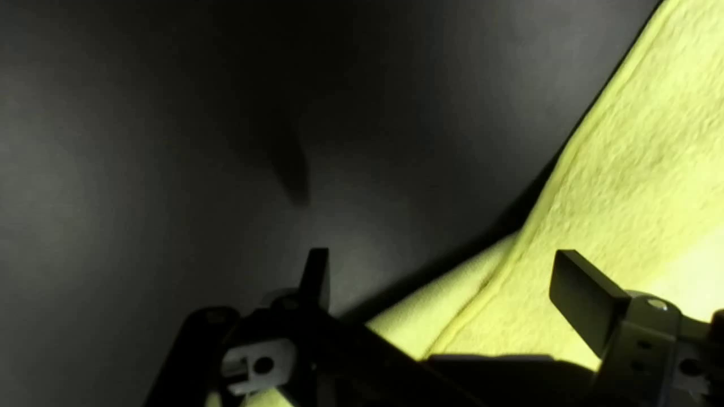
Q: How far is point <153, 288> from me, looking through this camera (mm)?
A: Approx. 193 mm.
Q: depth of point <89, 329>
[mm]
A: Approx. 197 mm.
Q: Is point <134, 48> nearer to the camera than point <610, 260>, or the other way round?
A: Point <134, 48>.
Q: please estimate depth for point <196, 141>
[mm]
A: Approx. 167 mm.
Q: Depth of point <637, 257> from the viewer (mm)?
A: Approx. 231 mm.
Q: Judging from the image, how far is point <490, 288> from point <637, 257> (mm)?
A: Approx. 87 mm.
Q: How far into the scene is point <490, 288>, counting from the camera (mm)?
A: Approx. 222 mm.
